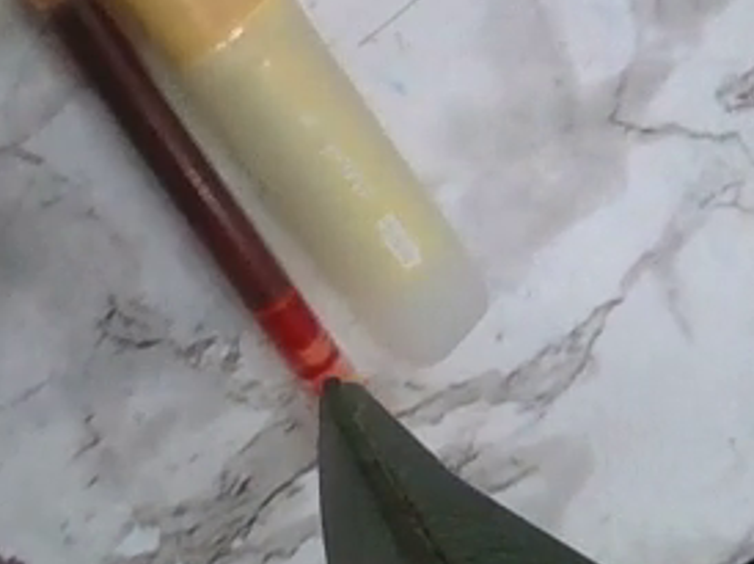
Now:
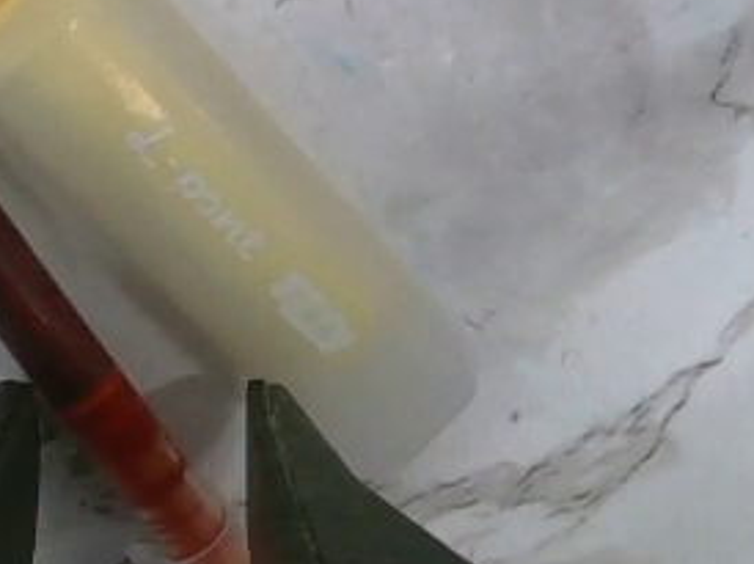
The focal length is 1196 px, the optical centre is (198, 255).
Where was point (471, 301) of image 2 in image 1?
[472, 252]
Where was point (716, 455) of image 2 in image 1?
[621, 368]
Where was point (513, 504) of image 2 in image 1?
[498, 402]
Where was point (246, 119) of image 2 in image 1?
[359, 112]
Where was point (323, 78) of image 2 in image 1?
[385, 95]
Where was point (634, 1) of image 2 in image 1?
[565, 53]
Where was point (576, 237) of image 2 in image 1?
[534, 210]
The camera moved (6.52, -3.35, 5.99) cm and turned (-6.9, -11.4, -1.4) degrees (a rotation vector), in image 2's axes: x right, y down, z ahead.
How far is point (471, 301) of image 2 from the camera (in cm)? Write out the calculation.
Match in image 1: (472, 252)
Lens distortion: small
With the camera's turn undone = (472, 252) rotated by (6.9, 11.4, 1.4) degrees = (743, 112)
Parallax in x = 743 - 471 = 272 px
Pixels from centre = 743 - 198 = 545 px
Depth = (focal length * move right - pixels from centre * move ahead) / parallax = (1196 * 6.52 - 545 * 5.99) / 272 = (7797.92 - 3264.55) / 272 = 4533.37 / 272 = 16.7 cm
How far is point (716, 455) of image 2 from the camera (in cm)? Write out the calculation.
Match in image 1: (621, 368)
Lens distortion: small
With the camera's turn undone = (621, 368) rotated by (6.9, 11.4, 1.4) degrees = (909, 241)
Parallax in y = 241 - 455 = -214 px
Pixels from centre = 241 - 255 = -14 px
Depth = (focal length * move down - pixels from centre * move ahead) / parallax = (1196 * (-3.35) - (-14) * 5.99) / (-214) = (-4006.6 - (-83.86)) / (-214) = -3922.74 / (-214) = 18.3 cm
